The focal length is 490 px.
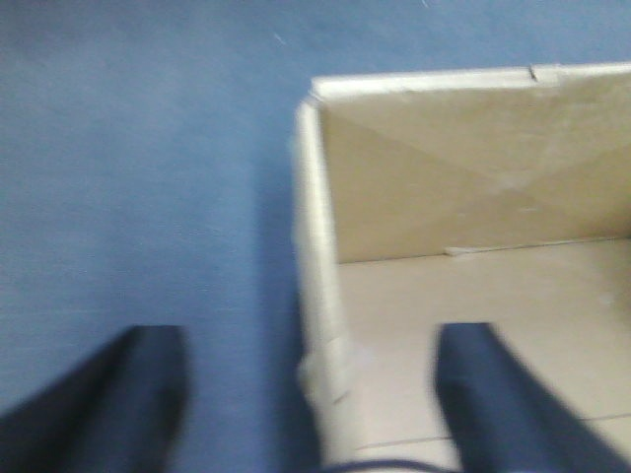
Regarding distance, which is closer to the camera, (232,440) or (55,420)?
(55,420)

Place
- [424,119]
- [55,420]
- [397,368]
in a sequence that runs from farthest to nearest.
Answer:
1. [397,368]
2. [424,119]
3. [55,420]

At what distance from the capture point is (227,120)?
543 mm

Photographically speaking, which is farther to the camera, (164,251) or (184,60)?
(184,60)

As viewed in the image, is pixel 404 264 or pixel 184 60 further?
pixel 184 60

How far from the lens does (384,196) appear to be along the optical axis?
0.377 metres

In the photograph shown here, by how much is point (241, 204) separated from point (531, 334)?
0.288 meters

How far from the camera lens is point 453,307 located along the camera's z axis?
0.426 metres

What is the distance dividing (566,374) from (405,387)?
0.134 metres

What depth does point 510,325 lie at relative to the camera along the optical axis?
421 mm

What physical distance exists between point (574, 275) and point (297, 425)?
0.933 ft

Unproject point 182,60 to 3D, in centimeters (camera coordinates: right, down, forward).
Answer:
(-14.5, -18.6, 58.8)

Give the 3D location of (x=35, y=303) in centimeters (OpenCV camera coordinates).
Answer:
(-23.4, 7.6, 42.9)

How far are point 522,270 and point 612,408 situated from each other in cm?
12.8

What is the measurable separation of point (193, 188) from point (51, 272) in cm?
14.9

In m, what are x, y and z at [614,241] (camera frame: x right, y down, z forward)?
(0.298, 0.025, 0.471)

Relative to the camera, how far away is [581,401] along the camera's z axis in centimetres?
38.6

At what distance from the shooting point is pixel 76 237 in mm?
463

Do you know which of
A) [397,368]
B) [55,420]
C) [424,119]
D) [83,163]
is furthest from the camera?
[83,163]

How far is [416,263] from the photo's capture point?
0.451 m

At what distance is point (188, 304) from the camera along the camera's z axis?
1.413 feet

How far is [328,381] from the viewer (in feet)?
0.644

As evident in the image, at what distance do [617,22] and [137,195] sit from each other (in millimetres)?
634
